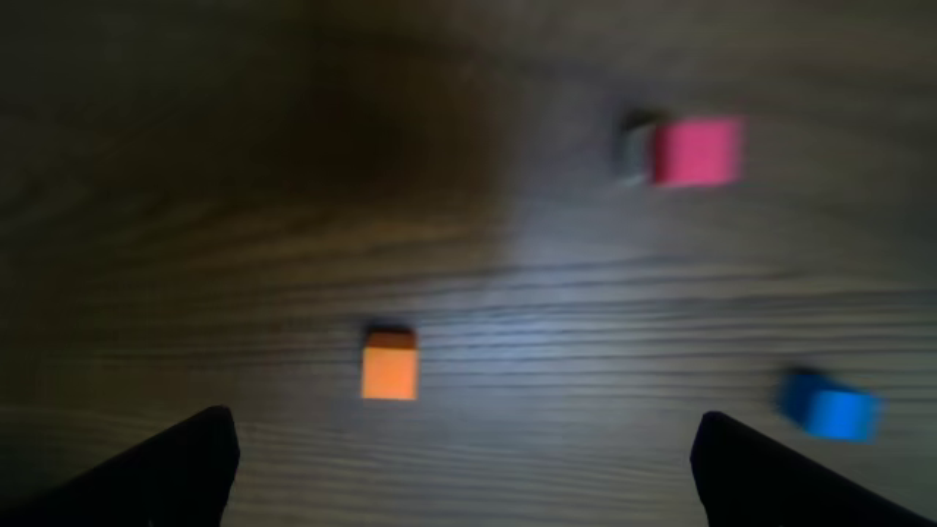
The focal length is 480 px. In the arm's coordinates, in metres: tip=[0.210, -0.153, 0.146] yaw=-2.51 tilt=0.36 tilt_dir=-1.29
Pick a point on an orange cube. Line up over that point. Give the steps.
Orange cube: pixel (391, 353)
Spot straight below the gripper: (439, 294)
Error right in the picture ≈ -0.023 m
Error up in the picture ≈ -0.025 m
Picture right, in the arm's axes = (cos(yaw), sin(yaw)) = (cos(-2.51), sin(-2.51)) = (-0.807, -0.590)
Picture up, in the arm's axes = (-sin(yaw), cos(yaw)) = (0.590, -0.807)
Move = error right · picture right + error up · picture up = -0.023 · (-0.807, -0.590) + (-0.025) · (0.590, -0.807) = (0.004, 0.034) m
Target = tip + move = (0.210, -0.153) + (0.004, 0.034) = (0.214, -0.119) m
Length of the move = √(0.004² + 0.034²) = 0.034 m
Lined up to begin with (within 0.02 m)? 0.034 ≥ 0.02, so no
